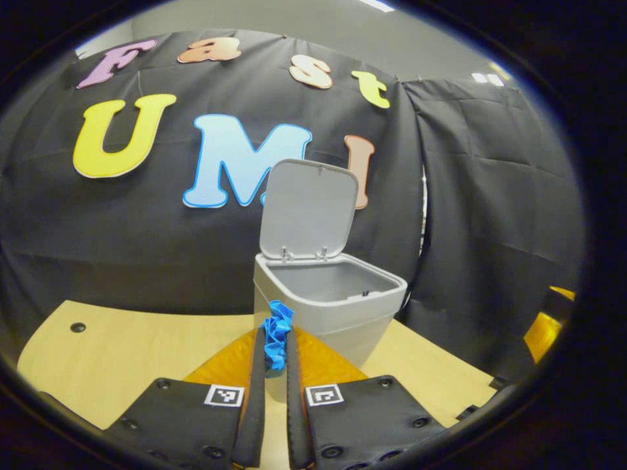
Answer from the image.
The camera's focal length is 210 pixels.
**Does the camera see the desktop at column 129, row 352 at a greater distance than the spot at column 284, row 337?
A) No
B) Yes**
B

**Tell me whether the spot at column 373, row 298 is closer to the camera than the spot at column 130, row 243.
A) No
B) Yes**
B

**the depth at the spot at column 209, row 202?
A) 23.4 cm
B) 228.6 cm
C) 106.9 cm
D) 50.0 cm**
D

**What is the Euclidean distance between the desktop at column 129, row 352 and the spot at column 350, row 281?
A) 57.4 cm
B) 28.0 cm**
A

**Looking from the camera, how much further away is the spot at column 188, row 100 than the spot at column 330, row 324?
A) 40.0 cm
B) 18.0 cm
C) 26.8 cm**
B

